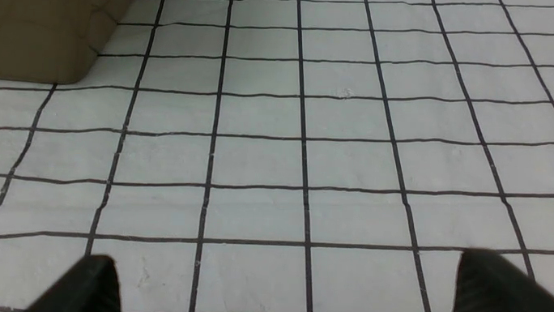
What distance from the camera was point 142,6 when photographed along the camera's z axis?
498 mm

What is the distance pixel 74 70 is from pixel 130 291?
0.161 metres

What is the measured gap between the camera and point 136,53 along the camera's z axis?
1.477ft

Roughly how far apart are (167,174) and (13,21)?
0.120 meters

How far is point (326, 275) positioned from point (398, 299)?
31 millimetres

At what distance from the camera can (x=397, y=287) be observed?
31.3 cm

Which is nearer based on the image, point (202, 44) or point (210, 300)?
point (210, 300)

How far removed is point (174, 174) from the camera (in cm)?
36.3

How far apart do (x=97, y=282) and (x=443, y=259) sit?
0.245 meters

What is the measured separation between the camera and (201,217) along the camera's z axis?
34.0 cm

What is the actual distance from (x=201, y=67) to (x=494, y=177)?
181 mm

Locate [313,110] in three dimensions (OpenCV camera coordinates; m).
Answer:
(0.020, -0.025, 0.410)

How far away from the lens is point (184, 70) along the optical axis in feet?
1.434

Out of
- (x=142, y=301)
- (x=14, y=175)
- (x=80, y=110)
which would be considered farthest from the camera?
(x=80, y=110)

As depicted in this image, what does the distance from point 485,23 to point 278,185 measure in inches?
8.71

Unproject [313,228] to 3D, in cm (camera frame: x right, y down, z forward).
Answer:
(1.7, 3.3, 33.8)

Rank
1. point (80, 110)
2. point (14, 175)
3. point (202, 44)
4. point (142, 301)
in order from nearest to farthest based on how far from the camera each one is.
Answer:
point (142, 301)
point (14, 175)
point (80, 110)
point (202, 44)

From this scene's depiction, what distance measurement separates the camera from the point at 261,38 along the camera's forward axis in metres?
0.470

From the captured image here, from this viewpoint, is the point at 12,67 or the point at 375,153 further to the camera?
the point at 12,67

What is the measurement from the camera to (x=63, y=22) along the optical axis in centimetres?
38.6

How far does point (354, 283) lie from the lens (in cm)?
31.4

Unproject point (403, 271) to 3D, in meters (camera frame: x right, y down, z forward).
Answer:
(0.054, 0.050, 0.320)

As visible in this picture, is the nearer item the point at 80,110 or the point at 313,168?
the point at 313,168
